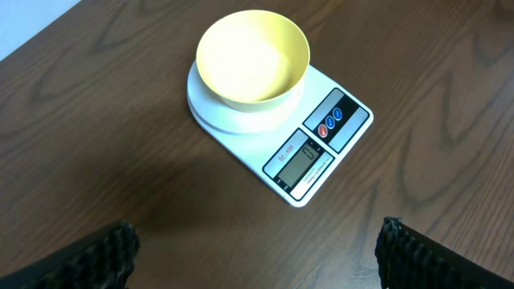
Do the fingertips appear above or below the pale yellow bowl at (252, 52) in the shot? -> below
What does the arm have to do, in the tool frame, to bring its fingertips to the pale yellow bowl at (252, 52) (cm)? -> left by 0.8 / up by 3.3 / forward by 26.1
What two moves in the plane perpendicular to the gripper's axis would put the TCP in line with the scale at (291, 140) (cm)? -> right by 3.8 / down by 5.7
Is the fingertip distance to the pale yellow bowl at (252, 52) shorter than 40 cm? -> yes
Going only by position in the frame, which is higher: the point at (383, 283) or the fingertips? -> the fingertips
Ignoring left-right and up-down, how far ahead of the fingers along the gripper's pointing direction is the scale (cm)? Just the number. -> 20.2
